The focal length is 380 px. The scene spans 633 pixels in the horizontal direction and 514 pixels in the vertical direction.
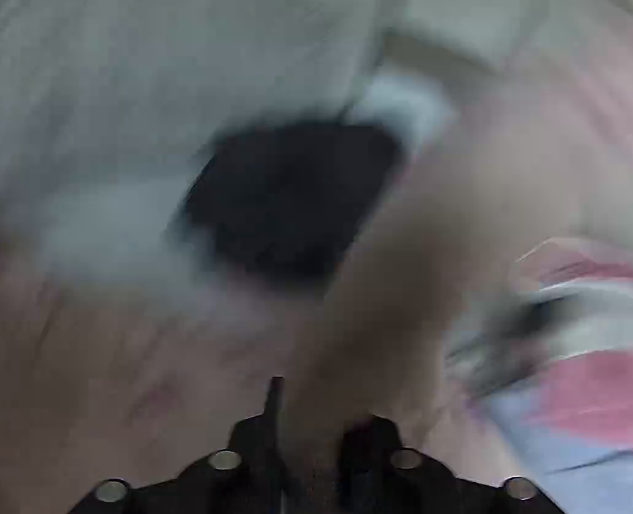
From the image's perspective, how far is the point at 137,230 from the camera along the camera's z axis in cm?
47.3

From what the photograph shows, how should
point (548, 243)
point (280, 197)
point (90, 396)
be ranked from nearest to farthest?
point (90, 396) → point (548, 243) → point (280, 197)

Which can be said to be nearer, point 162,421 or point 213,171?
point 162,421

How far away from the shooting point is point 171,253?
46.3cm

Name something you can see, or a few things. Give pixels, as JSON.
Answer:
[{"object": "pink garment", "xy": [375, 289]}]

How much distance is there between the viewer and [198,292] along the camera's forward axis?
0.423 metres

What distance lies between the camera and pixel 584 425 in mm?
287

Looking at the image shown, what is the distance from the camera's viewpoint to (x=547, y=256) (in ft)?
1.210

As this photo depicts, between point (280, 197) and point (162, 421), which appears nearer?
point (162, 421)

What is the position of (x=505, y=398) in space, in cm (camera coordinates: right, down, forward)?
(19.8, 14.4, 33.9)

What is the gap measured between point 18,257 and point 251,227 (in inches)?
11.92

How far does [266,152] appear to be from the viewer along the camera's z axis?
518 millimetres

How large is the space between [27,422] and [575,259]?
54.3 centimetres

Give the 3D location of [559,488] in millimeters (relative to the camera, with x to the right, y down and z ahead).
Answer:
(272, 249, 295)

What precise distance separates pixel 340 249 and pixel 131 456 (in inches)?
14.88

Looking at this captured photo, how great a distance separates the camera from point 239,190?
485 mm

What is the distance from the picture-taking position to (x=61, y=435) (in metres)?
0.224

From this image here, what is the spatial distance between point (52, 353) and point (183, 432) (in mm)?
143
